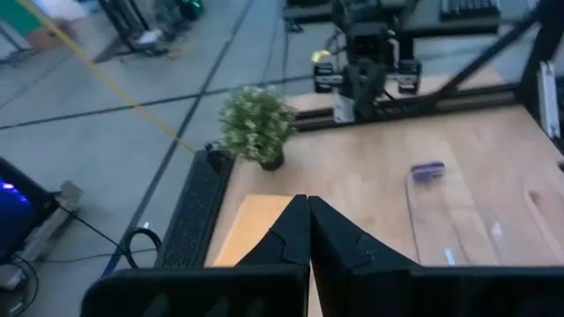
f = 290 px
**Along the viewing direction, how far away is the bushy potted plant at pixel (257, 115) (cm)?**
57.6

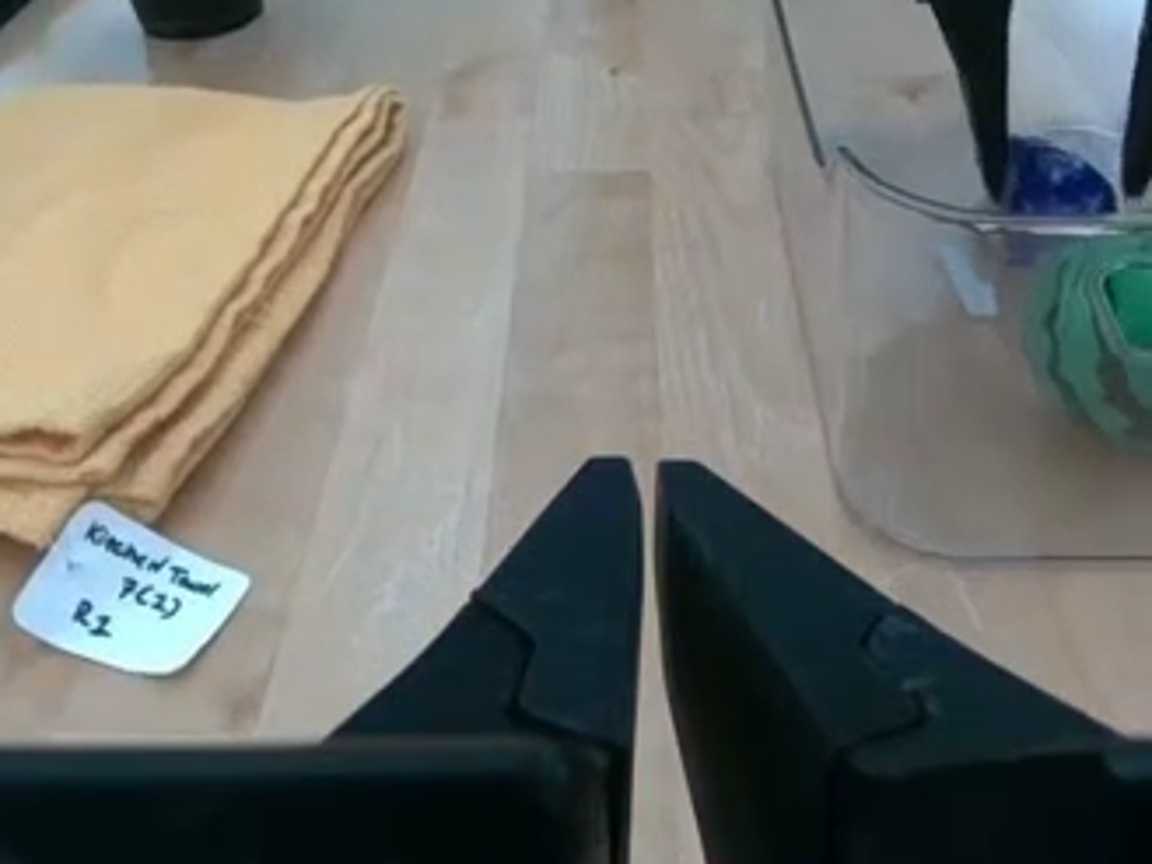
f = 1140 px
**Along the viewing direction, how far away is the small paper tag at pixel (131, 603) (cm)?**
28.6

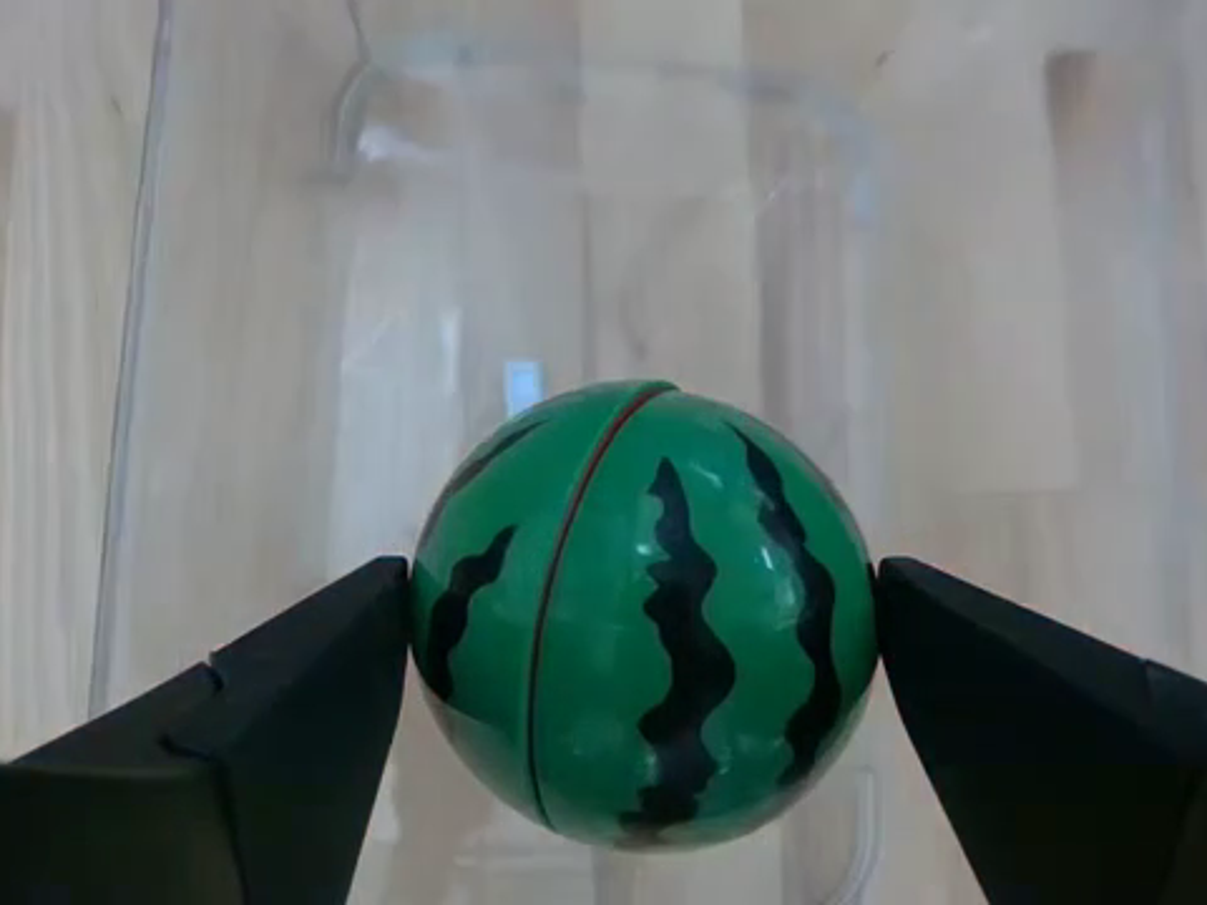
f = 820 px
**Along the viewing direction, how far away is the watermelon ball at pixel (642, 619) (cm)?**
8.4

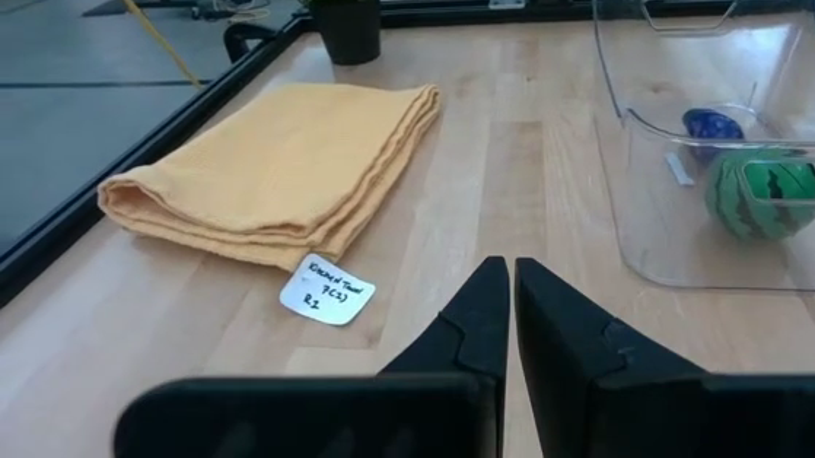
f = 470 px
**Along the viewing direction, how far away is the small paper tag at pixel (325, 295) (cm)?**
29.0

